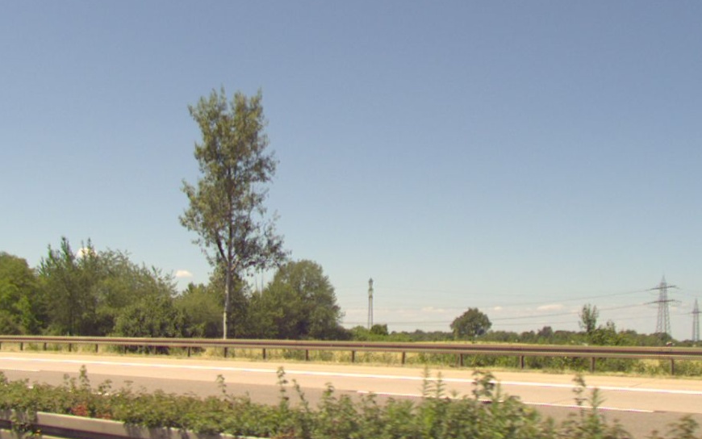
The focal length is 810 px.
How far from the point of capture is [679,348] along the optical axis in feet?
68.7

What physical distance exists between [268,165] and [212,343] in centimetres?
878

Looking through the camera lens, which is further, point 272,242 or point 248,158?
point 272,242

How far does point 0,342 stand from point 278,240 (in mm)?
15081

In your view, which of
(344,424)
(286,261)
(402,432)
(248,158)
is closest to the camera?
(402,432)

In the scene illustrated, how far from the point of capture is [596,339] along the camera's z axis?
81.6ft

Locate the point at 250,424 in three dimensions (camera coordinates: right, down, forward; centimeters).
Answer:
(-153, 304, 1199)

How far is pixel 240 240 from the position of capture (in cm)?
3696

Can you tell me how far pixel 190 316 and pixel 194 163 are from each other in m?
7.28

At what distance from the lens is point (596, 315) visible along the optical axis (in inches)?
994

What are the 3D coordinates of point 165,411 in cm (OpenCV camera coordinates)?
(-329, 329, 1383)

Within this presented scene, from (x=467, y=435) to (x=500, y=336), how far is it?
51.5ft

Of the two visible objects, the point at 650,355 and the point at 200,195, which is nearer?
the point at 650,355

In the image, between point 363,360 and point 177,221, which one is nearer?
point 363,360

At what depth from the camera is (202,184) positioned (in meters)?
37.2

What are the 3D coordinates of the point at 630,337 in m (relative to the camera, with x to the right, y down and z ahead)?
(8.20, 3.42, 24.49)

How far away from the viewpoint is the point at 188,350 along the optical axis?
103 feet

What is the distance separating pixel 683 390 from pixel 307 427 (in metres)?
9.71

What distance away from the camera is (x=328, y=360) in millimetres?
29735

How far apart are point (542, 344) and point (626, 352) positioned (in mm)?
4189

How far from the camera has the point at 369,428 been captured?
1144 centimetres

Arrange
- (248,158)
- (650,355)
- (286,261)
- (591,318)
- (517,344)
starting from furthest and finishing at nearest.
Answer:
(286,261), (248,158), (517,344), (591,318), (650,355)

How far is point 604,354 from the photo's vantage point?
2199 cm
